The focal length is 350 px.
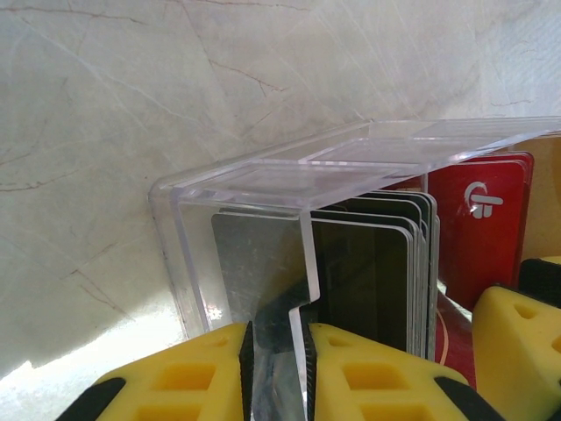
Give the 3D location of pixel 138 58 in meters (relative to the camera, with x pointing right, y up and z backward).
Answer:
(-0.035, 0.039, -0.086)

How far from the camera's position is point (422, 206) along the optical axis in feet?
0.249

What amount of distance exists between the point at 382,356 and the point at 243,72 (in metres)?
0.086

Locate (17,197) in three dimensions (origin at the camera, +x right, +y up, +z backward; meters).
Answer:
(-0.059, 0.003, -0.078)

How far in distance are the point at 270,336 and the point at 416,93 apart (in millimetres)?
129

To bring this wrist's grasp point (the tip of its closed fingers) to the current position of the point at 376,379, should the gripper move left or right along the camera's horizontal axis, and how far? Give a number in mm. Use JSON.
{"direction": "right", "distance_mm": 20}

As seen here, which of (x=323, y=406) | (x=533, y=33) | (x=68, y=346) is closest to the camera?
(x=323, y=406)

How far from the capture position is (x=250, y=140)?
111 mm

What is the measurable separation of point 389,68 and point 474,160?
0.231 feet

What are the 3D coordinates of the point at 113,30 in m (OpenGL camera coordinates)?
(-0.039, 0.044, -0.082)

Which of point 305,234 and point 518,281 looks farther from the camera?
point 518,281

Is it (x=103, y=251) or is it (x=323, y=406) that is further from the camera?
(x=103, y=251)

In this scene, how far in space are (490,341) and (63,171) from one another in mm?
117

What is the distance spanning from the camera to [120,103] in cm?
8.6

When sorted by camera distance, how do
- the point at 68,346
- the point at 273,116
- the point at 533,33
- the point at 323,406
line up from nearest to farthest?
the point at 323,406, the point at 68,346, the point at 273,116, the point at 533,33

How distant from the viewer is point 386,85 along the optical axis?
0.144 metres

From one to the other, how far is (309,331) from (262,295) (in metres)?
0.016

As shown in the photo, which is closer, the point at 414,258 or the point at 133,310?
the point at 414,258

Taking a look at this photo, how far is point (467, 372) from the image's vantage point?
110mm

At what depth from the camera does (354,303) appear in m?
0.084

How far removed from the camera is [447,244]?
0.099 metres

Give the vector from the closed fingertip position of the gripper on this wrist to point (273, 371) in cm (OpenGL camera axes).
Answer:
(-0.2, -1.1, -0.6)

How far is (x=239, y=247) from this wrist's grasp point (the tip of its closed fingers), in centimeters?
2.8

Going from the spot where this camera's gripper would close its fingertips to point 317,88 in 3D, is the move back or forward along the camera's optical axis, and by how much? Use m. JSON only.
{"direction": "forward", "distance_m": 0.030}

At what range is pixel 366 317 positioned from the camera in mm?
84

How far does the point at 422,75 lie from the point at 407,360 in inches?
5.32

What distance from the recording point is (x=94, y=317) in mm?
93
